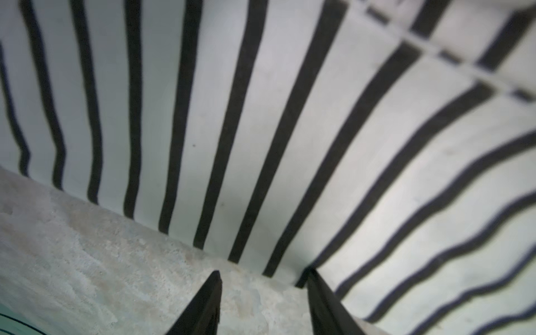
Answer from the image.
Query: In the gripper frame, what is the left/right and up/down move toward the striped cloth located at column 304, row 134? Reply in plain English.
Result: The sideways and vertical offset from the gripper's axis to the striped cloth is 1.4 centimeters to the right and 6.9 centimeters up.
